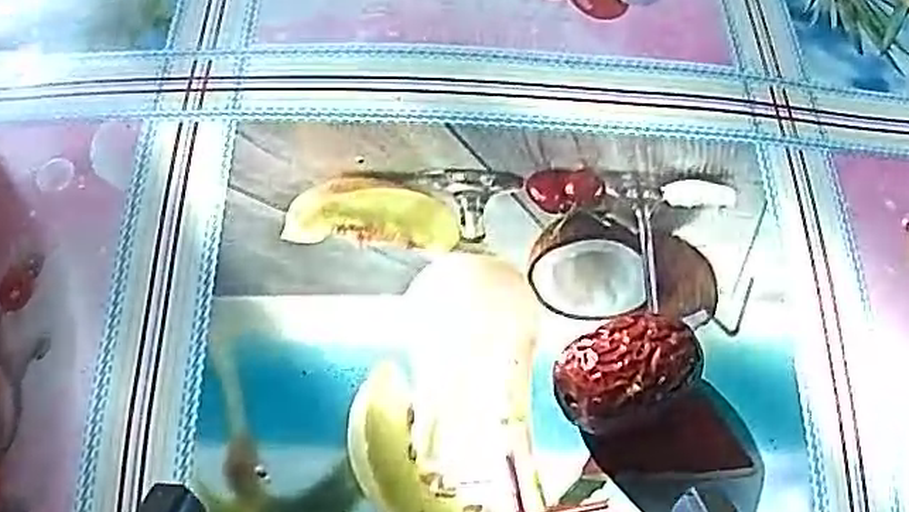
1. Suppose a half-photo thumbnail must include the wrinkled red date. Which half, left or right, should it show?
right
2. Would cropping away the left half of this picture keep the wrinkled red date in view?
yes
